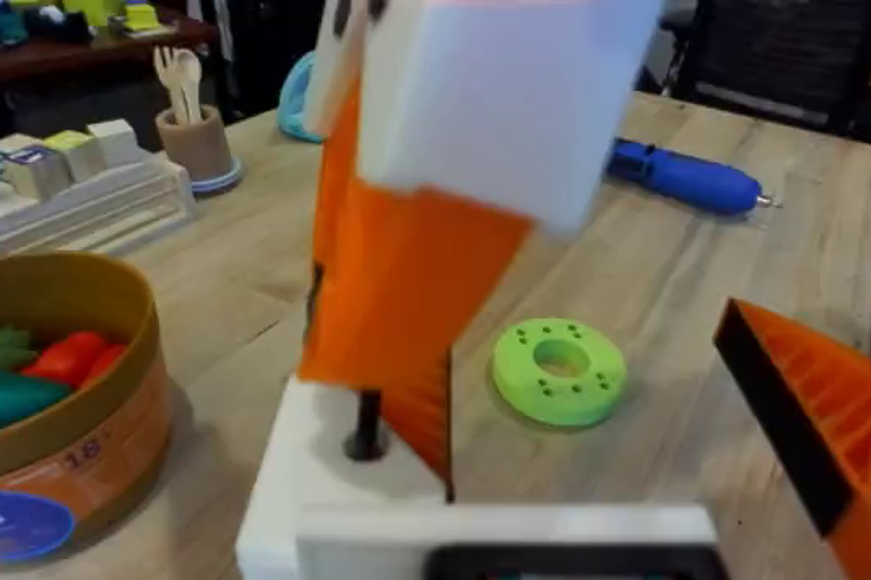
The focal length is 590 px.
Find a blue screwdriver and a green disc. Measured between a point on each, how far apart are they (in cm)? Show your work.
Blue screwdriver: pixel (681, 173), depth: about 60.3 cm
Green disc: pixel (558, 372), depth: about 40.3 cm
Gap across the image: about 24.4 cm
Depth gap = 60.3 - 40.3 = 20.0 cm
Total distance = sqrt(gap across the image^2 + depth gap^2) = sqrt(24.4^2 + 20.0^2) = 31.5 cm
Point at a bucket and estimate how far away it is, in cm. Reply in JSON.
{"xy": [72, 439], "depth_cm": 25.2}
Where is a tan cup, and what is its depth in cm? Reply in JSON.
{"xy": [192, 145], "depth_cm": 55.4}
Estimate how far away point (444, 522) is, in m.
0.104
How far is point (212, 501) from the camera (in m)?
0.319
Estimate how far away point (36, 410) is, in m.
0.247
